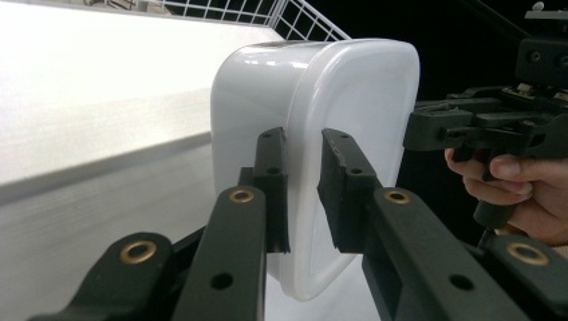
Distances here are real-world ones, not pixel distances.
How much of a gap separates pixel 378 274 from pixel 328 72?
0.079 metres

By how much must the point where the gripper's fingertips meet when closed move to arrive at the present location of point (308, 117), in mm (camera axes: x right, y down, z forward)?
(5, -13, 9)

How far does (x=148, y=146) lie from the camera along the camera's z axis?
39.9 cm

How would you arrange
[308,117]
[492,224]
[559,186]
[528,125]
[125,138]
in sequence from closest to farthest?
[308,117]
[528,125]
[559,186]
[492,224]
[125,138]

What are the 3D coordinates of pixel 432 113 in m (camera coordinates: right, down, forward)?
(0.094, -0.030, 0.184)

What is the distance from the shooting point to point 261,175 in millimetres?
81

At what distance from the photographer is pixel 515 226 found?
25.1 cm

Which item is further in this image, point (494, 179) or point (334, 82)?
point (494, 179)

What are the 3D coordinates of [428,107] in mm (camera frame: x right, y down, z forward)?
(97, -36, 195)

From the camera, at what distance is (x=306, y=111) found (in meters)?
0.116

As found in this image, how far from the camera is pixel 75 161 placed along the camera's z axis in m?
0.337

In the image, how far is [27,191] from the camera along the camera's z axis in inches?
11.49

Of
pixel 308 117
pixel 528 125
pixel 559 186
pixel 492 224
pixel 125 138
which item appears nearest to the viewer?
pixel 308 117

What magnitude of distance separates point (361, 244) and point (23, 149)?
394mm

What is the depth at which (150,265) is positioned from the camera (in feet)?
0.177

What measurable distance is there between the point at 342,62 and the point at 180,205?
300 mm

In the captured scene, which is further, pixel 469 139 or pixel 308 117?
pixel 469 139

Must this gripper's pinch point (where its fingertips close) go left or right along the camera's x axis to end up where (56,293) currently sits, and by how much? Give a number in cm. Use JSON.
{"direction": "left", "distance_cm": 20.2}

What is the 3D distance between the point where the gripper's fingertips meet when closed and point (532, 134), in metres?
0.150

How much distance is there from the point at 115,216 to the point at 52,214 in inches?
2.18

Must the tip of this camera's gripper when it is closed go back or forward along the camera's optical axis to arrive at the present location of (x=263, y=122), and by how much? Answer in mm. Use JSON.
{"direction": "forward", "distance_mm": 30}

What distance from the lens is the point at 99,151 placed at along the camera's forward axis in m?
0.359

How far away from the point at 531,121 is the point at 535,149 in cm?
1.7

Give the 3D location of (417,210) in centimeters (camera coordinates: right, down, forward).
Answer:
(3.2, 1.2, 6.9)

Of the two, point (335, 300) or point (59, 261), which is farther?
point (335, 300)

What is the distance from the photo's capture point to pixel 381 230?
6.6cm

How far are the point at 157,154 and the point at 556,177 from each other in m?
0.410
